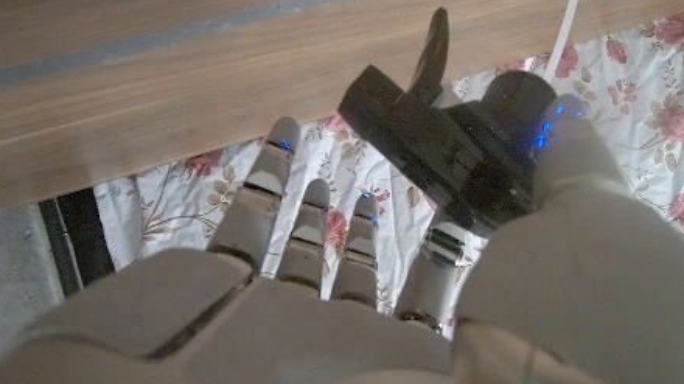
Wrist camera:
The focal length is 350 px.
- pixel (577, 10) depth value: 16 inches
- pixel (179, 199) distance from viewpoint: 22 inches
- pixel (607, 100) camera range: 20 inches
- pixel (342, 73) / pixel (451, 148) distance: 12 inches
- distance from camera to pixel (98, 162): 18 inches
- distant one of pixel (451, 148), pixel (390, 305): pixel (390, 305)
